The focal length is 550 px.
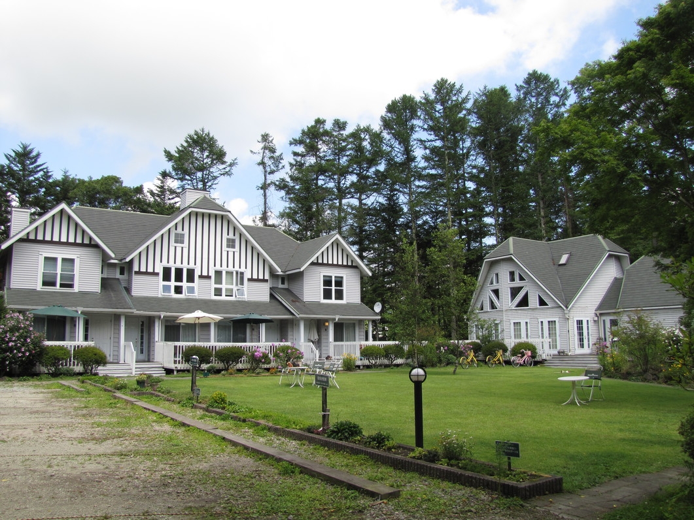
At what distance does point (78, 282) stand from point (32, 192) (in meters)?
32.9

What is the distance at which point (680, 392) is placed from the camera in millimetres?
16328

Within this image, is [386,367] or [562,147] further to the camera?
[386,367]

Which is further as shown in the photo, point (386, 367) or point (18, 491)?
point (386, 367)

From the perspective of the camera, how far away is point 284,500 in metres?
5.84

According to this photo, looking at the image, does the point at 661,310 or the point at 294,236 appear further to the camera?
the point at 294,236

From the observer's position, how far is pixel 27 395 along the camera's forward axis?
1569cm

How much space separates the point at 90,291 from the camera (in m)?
26.1

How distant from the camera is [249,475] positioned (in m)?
6.92

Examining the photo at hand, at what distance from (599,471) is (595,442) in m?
2.00

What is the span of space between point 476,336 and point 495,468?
31343mm

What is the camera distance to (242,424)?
34.6 ft

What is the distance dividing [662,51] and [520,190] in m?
36.1

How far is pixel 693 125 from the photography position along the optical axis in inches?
476

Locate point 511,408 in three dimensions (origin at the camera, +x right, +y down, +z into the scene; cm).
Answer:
(376, 341, 1270)

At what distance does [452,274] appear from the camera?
3180 cm

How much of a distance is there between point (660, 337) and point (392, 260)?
28790 mm

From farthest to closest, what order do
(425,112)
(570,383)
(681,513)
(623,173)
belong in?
1. (425,112)
2. (570,383)
3. (623,173)
4. (681,513)

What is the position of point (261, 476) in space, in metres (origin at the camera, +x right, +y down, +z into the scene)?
(-1.05, 2.68, 6.86)

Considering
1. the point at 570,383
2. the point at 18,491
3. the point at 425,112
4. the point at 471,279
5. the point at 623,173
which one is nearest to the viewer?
the point at 18,491

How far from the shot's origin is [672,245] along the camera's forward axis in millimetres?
13125

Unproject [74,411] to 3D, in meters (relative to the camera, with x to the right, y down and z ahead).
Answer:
(-6.12, 3.42, 12.46)

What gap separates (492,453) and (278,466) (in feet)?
9.90
